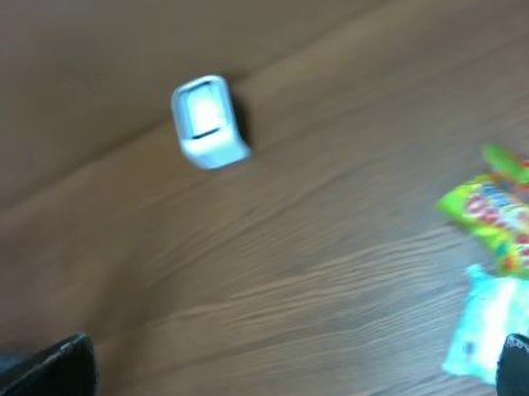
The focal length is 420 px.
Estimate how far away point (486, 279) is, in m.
0.460
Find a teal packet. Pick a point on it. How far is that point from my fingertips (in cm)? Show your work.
Where the fingertips would meet: at (294, 355), depth ~ 9.5 cm
Teal packet: at (505, 302), depth ~ 42.7 cm
Ahead = object depth - fingertip depth = 42.7 - 9.5 = 33.2 cm
Right of the fingertips ~ 21.8 cm
Down from the fingertips ~ 6.7 cm
Straight-line distance = sqrt(ahead**2 + right**2 + down**2) = sqrt(33.2**2 + 21.8**2 + 6.7**2) = 40.3 cm
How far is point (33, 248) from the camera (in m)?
0.864
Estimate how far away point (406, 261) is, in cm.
51.2
